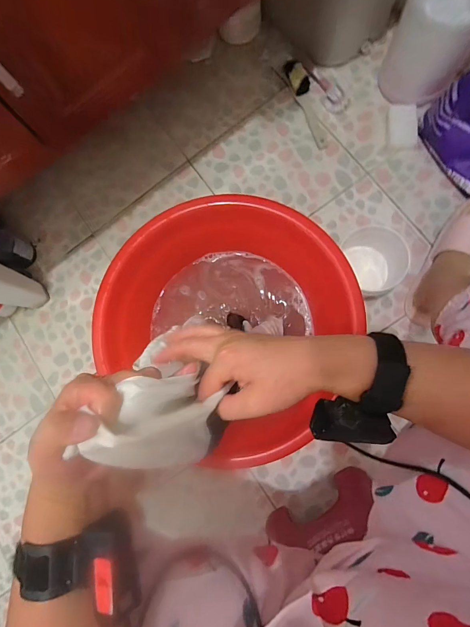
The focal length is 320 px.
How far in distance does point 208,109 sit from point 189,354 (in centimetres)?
81.4

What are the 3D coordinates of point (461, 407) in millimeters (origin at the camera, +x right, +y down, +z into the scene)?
(160, 67, 231)

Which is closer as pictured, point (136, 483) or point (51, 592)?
point (51, 592)

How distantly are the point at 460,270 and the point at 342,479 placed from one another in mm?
455

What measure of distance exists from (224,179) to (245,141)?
11.1cm

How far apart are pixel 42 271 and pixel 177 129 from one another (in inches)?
20.11

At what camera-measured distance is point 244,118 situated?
32.81 inches

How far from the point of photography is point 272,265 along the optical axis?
72.1 cm

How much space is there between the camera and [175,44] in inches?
33.23

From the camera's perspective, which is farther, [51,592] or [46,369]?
[46,369]

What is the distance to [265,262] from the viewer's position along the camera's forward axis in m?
0.723

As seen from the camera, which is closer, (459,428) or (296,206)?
(459,428)

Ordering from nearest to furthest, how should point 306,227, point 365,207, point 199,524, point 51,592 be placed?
point 51,592, point 306,227, point 199,524, point 365,207

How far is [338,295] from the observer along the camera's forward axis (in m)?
0.591

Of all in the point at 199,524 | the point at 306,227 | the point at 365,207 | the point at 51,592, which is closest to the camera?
the point at 51,592

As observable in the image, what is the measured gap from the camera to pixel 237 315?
0.682 meters

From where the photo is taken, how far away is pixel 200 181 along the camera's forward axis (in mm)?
815

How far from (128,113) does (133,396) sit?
878 mm

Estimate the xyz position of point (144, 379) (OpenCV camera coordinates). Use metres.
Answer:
(-0.067, 0.049, 0.227)

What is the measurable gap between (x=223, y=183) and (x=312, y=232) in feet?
1.083

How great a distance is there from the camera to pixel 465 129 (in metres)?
0.690

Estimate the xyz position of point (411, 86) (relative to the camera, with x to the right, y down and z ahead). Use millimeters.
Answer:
(389, -499, 755)

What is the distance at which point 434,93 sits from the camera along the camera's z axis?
0.755 meters
